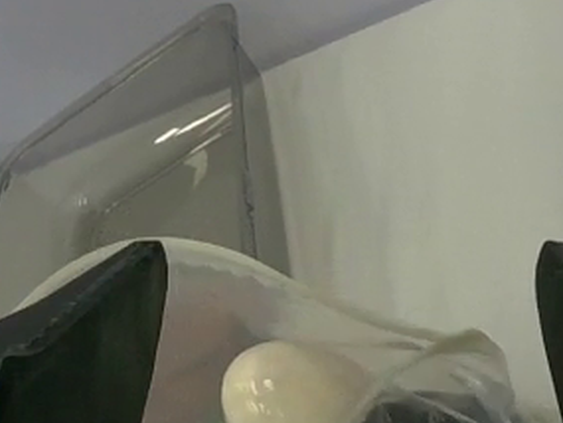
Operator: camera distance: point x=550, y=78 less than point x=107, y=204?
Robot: yes
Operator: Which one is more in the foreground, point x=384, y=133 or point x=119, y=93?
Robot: point x=384, y=133
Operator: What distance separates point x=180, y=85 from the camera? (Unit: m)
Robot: roughly 0.772m
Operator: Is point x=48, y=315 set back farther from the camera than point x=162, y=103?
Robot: no
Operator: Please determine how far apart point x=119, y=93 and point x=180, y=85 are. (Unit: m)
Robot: roughly 0.060m
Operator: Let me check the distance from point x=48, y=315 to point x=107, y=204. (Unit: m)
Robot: roughly 0.710m
